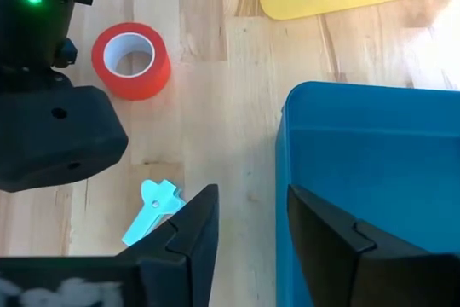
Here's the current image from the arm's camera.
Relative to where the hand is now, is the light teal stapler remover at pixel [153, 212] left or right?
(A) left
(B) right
(A)
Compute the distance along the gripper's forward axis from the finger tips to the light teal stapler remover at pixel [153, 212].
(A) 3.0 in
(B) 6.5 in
(A)
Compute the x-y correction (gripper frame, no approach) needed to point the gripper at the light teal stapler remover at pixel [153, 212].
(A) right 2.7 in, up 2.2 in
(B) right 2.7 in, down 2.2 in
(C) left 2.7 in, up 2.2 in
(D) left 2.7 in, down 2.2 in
(D)
